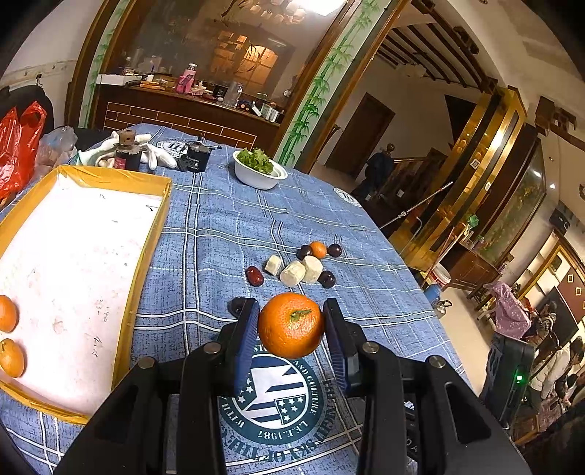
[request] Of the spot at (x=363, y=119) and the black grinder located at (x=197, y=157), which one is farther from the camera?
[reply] The spot at (x=363, y=119)
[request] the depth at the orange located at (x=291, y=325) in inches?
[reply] 3.9 inches
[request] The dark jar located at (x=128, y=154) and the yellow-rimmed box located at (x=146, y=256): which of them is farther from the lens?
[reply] The dark jar
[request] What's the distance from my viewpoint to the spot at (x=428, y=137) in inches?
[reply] 159.1 inches
